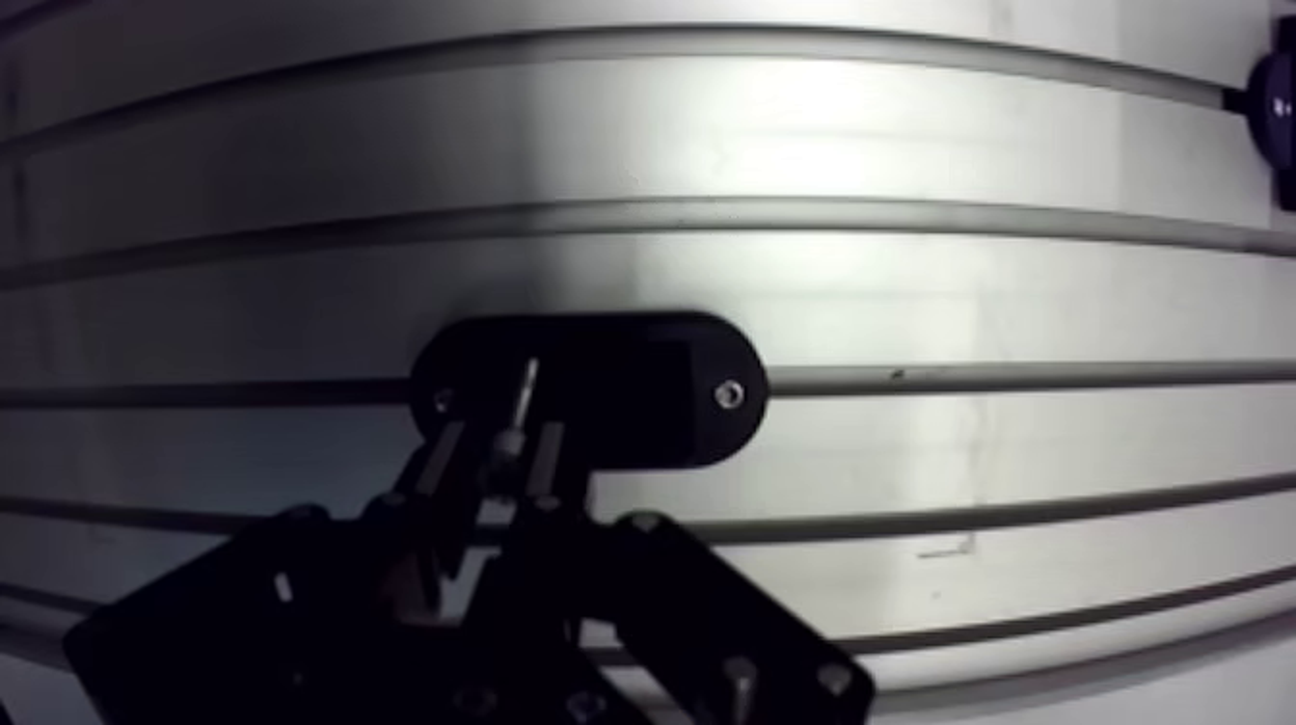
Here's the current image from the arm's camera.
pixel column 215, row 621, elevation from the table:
0.124 m.
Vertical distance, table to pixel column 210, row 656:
0.128 m.
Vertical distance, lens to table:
0.209 m.
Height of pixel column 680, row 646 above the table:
0.112 m.
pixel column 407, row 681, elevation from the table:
0.138 m.
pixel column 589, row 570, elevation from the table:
0.095 m.
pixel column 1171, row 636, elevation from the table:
0.000 m.
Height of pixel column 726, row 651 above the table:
0.124 m.
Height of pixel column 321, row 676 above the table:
0.140 m.
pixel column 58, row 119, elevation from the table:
0.000 m.
